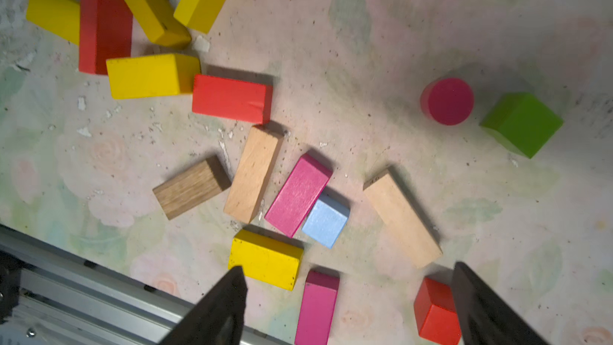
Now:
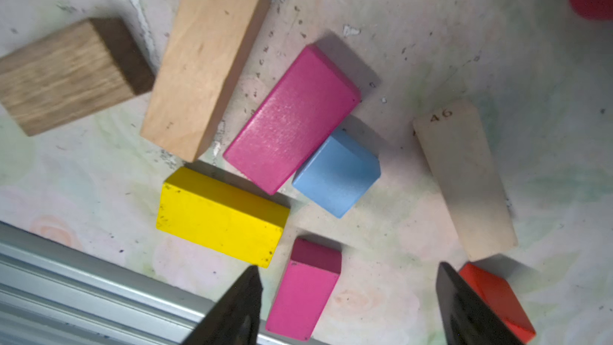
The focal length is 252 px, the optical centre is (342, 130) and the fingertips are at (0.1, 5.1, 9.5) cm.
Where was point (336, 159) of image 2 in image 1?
[324, 212]
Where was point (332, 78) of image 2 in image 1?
[314, 169]
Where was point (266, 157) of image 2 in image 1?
[286, 215]
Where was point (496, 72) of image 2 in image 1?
[401, 152]
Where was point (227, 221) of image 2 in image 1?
[267, 259]
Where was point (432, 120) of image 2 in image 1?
[370, 183]
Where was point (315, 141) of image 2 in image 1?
[311, 203]
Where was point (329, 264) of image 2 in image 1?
[330, 284]
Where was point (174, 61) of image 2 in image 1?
[241, 172]
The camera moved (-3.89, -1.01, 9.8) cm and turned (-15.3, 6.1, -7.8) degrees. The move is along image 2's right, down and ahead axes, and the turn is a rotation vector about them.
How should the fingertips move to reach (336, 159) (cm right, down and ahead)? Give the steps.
In image 1: (324, 212)
Lens distortion: small
Corrected for the turn = (324, 212) rotated by (15.3, -6.1, 7.8) degrees = (292, 138)
Disparity in x = 292 - 336 = -44 px
Pixels from centre = 292 - 342 = -50 px
Depth = (focal length * move right - pixels from centre * move ahead) / disparity = (252 * (-3.89) - (-50) * 9.8) / (-44) = (-980.28 - (-490)) / (-44) = -490.28 / (-44) = 11.1 cm
Right of the camera = (x - centre x) * depth / focal length = (336 - 342) * 11.1 / 252 = -0.3 cm
Down from the camera = (y - centre y) * depth / focal length = (159 - 130) * 11.1 / 252 = 1.3 cm
Offset = (right, down, depth) - fingertips = (-0.3, 1.3, 11.1) - (0.1, 5.1, 9.5) = (-0.4, -3.8, 1.6) cm
Is that point where the fingertips would close? no
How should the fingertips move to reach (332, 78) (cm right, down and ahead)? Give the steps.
In image 1: (314, 169)
Lens distortion: small
Corrected for the turn = (314, 169) rotated by (15.3, -6.1, 7.8) degrees = (286, 95)
Disparity in x = 286 - 332 = -46 px
Pixels from centre = 286 - 342 = -56 px
Depth = (focal length * move right - pixels from centre * move ahead) / disparity = (252 * (-3.89) - (-56) * 9.8) / (-46) = (-980.28 - (-548.8)) / (-46) = -431.48 / (-46) = 9.4 cm
Right of the camera = (x - centre x) * depth / focal length = (332 - 342) * 9.4 / 252 = -0.4 cm
Down from the camera = (y - centre y) * depth / focal length = (78 - 130) * 9.4 / 252 = -1.9 cm
Offset = (right, down, depth) - fingertips = (-0.4, -1.9, 9.4) - (0.1, 5.1, 9.5) = (-0.5, -7.0, -0.1) cm
Is that point where the fingertips would close? no
